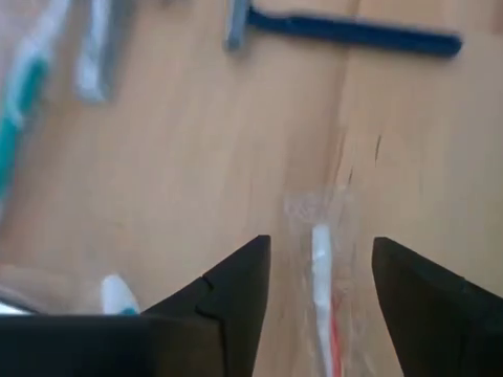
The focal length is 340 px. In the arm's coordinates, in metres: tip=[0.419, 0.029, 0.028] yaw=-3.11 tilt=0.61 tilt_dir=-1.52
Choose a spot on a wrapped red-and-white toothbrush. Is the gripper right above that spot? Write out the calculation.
Wrapped red-and-white toothbrush: at (323, 276)
Where the gripper would land: (322, 256)
Error right in the image ≈ 0.001 m
Error up in the image ≈ -0.009 m
Image right, in the arm's axes = (cos(yaw), sin(yaw)) = (cos(-3.11), sin(-3.11)) = (-1.000, -0.032)
Image up, in the arm's axes = (-sin(yaw), cos(yaw)) = (0.032, -1.000)
Move = error right * image right + error up * image up = 0.001 * (-1.000, -0.032) + (-0.009) * (0.032, -1.000) = (-0.001, 0.009) m
Target = tip + move = (0.419, 0.029) + (-0.001, 0.009) = (0.418, 0.038) m
Length of the move = sqrt((-0.001)^2 + 0.009^2) = 0.009 m
Lined up (within 0.02 m)? 0.009 < 0.02, so yes
